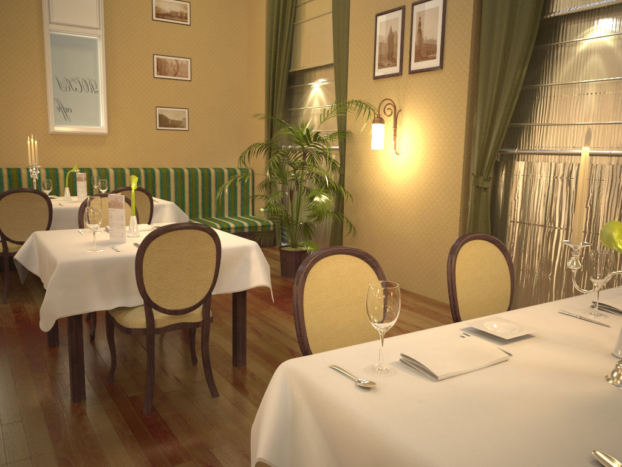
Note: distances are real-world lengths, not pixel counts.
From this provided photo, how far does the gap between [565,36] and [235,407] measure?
3.41 meters

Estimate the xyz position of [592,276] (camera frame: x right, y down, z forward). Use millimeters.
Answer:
(975, 148, 1866)

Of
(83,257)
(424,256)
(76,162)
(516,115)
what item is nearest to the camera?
(83,257)

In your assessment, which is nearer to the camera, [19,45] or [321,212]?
[321,212]

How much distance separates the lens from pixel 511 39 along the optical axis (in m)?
4.05

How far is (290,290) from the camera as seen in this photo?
5.06 m

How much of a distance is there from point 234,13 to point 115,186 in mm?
2879

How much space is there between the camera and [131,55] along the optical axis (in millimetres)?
6731

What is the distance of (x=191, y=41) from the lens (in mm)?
7106

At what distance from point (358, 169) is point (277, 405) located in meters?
4.52

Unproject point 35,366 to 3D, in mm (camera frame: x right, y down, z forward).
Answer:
(-1637, 792, 3201)

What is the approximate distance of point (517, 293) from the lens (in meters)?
4.32

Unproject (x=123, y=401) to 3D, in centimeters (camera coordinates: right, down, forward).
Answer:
(-97, 87, 279)

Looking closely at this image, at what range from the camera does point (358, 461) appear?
44.9 inches

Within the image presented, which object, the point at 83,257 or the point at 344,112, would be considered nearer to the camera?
the point at 83,257

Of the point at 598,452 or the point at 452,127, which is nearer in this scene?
the point at 598,452

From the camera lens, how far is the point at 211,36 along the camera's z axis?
724 cm

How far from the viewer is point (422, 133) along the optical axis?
15.9 feet

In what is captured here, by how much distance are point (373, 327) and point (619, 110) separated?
267 cm

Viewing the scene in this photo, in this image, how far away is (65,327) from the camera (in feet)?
12.8

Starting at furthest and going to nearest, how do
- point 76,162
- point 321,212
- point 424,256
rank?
1. point 76,162
2. point 321,212
3. point 424,256

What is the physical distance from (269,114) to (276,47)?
33.4 inches

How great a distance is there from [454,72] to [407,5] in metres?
0.90
